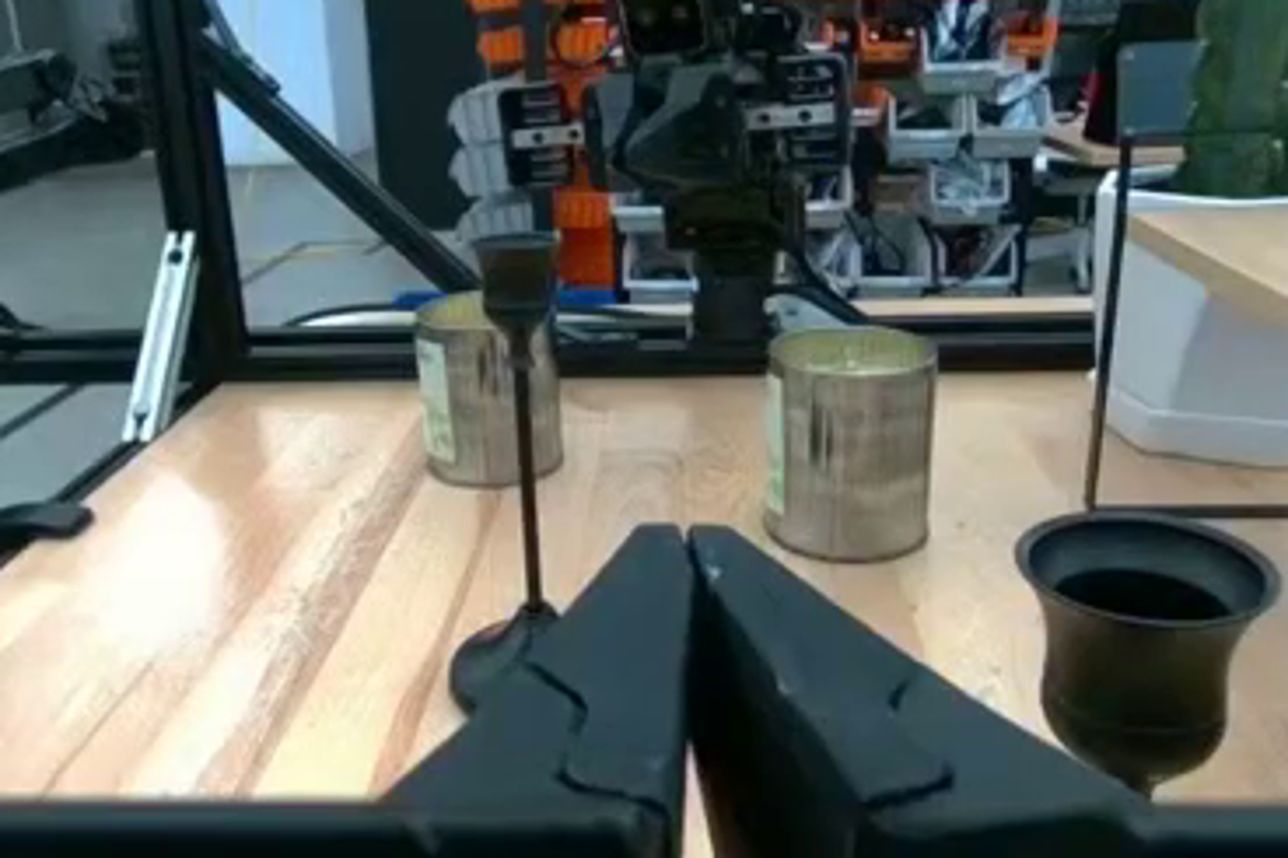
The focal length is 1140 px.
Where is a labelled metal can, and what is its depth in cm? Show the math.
Pixel: (852, 372)
Endpoints: (847, 559), (853, 328)
Size in the image = √((853 − 847)² + (559 − 328)²) = 231 px
True size ≈ 10.7 cm
Distance from the camera = focal length × true size ÷ size in the image = 1140 × 10.7 ÷ 231 = 52.8 cm
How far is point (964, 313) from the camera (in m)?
0.82
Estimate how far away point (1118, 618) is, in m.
0.15
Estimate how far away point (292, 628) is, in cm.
48.2
